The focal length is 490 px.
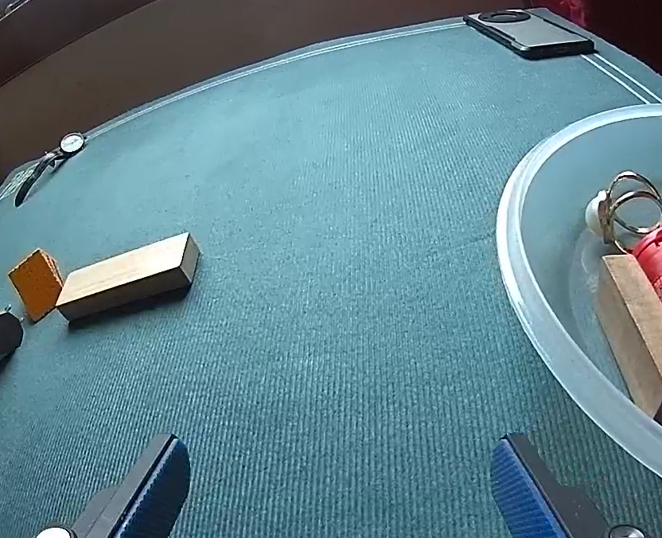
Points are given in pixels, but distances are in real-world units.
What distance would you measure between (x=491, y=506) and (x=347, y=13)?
693mm

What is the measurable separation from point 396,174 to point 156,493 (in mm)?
230

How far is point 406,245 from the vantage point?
23.3cm

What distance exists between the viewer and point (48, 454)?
0.644 feet

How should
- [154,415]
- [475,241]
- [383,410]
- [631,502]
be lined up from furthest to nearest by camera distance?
[475,241], [154,415], [383,410], [631,502]

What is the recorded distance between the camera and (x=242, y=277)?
0.249m

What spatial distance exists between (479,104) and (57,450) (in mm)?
337

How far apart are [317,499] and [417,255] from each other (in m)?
0.120

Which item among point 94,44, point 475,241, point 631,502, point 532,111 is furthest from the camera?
point 94,44

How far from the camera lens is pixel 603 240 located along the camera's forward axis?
20.1 cm

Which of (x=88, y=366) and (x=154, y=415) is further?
(x=88, y=366)

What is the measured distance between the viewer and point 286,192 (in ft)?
0.977

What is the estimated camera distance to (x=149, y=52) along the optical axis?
69.6cm

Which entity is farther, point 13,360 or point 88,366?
point 13,360

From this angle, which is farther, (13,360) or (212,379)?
(13,360)

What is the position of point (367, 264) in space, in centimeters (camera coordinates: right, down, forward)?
(1.7, -0.2, 23.1)

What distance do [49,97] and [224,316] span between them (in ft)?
2.461

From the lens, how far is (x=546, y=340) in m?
0.134

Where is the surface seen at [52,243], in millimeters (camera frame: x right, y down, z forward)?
(-232, -25, 362)

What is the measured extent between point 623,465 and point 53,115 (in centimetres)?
92.6

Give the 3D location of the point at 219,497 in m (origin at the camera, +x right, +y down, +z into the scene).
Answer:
(-0.041, 0.082, 0.161)

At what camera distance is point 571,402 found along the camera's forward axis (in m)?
0.151

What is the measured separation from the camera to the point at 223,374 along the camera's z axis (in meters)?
0.204
